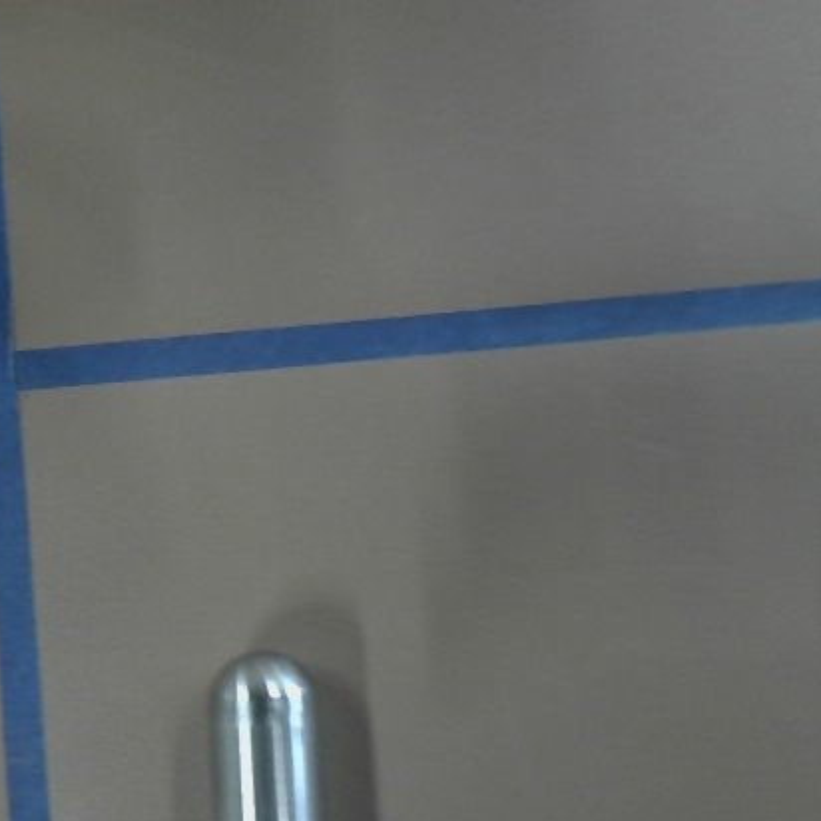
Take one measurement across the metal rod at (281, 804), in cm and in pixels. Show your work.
Real span ≈ 2.2 cm
Opposite edges: (220, 808), (318, 803)
Span in the image = √((318 − 220)² + (808 − 803)²) = 98 px
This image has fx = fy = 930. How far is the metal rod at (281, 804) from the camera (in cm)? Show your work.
Distance from the camera = focal length × real span ÷ span in the image = 930 × 2.2 ÷ 98 = 20.9 cm
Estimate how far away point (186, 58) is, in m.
0.226
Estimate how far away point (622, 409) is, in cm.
21.8
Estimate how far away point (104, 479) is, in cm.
22.3
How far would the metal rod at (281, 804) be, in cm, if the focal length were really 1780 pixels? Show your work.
Distance from the camera = focal length × real span ÷ span in the image = 1780 × 2.2 ÷ 98 = 40.0 cm
